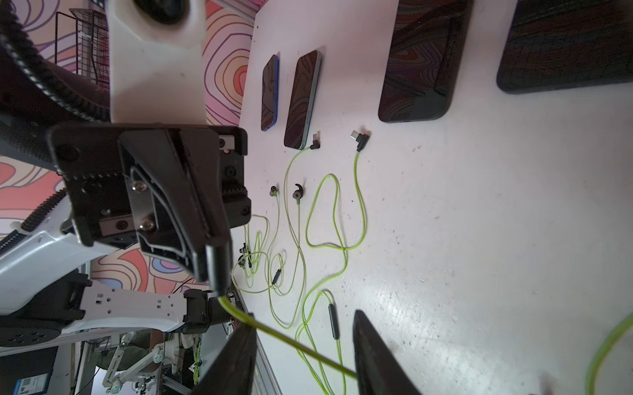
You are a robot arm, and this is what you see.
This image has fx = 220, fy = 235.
Question: Could you figure out which of the earphone plug located at [219, 276] and the point at [329, 372] is farther away?
Answer: The point at [329, 372] is the more distant one.

Question: is the camera less than 40cm away from the white table located at [479, 239]
Return a boolean.
Answer: True

Question: Depth estimate for the point at [532, 216], please.
Answer: Depth: 14.4cm.

Question: Which object lies further away from the lens, the point at [455, 196] or the point at [216, 34]?
Answer: The farther one is the point at [216, 34].

Question: How far back from the lens is the point at [55, 213]?
Answer: Roughly 23.5cm.

Question: The point at [540, 43] is how far from the camera?
Answer: About 14.3cm.

